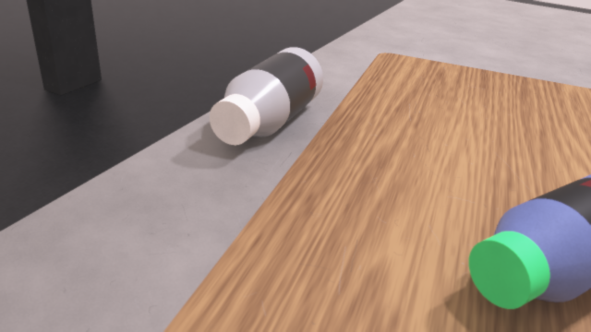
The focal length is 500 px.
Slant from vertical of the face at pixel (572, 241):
46 deg
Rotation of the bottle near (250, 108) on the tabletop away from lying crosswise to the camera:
65 deg
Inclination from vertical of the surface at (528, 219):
56 deg
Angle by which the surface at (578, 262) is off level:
63 deg
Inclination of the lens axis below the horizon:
31 deg
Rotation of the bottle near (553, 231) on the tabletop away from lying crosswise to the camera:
33 deg
